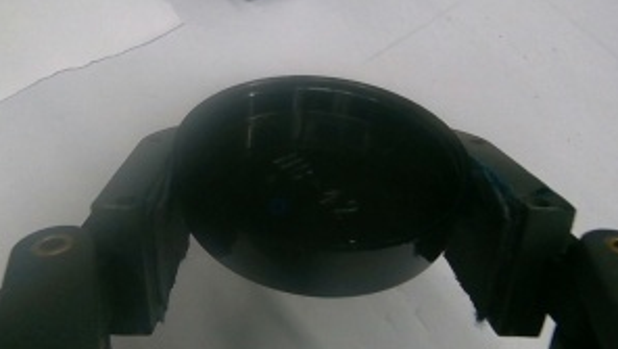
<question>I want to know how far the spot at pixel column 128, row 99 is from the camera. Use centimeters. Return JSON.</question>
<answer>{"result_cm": 15.5}</answer>
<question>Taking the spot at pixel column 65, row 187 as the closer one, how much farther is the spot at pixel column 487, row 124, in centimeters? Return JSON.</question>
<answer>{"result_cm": 6.6}</answer>
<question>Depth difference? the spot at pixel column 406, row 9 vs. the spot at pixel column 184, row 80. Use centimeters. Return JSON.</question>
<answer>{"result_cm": 5.7}</answer>
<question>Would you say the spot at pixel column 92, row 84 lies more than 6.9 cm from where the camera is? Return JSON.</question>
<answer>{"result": true}</answer>
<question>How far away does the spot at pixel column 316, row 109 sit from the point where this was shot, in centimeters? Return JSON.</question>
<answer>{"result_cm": 9.0}</answer>
